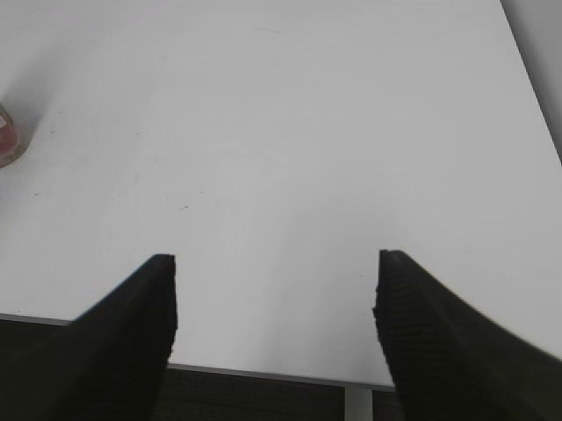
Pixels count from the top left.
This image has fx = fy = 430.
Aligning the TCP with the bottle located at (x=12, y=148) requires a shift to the left.
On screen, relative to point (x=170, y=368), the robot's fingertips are higher.
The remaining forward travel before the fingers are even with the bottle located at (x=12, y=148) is 11.3 in.
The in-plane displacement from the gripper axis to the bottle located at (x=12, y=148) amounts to 9.4 in to the left and 2.1 in down.
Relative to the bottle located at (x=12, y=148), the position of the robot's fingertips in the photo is lower.
